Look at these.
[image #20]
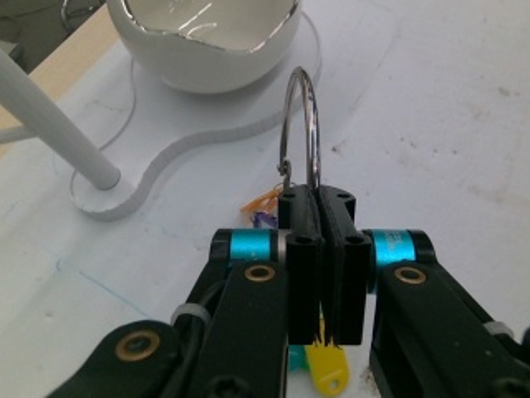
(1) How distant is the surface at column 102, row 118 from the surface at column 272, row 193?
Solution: 0.158 m
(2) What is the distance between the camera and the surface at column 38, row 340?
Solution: 0.237 m
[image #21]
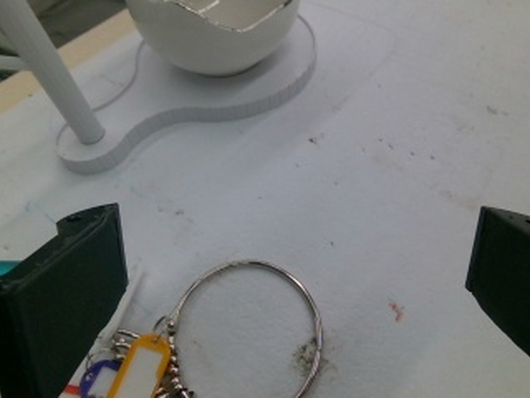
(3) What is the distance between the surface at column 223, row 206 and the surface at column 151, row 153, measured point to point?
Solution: 0.080 m
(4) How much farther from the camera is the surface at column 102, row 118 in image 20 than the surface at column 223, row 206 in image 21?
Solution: 0.050 m
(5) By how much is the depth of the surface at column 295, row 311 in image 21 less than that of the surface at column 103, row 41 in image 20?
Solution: 0.173 m
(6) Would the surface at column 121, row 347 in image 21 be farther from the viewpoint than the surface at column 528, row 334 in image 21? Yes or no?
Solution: yes
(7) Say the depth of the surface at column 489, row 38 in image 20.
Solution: 0.306 m
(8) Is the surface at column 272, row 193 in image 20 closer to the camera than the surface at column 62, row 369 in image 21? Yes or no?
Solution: no
